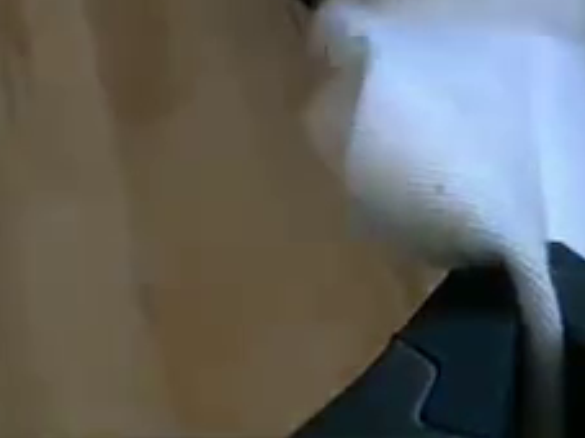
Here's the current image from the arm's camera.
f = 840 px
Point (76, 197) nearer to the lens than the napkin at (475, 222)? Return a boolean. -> false
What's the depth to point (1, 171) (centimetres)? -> Along the camera's viewing axis, point (1, 171) is 34.4 centimetres out.
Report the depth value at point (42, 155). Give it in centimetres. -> Relative to the camera, point (42, 155) sits at a depth of 33.6 centimetres.
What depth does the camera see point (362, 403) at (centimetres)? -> The distance between the lens and point (362, 403) is 6.5 centimetres.
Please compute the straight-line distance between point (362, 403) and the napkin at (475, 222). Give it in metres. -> A string stretched from point (362, 403) to the napkin at (475, 222) would measure 0.031 metres.
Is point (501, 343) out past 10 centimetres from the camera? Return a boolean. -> false
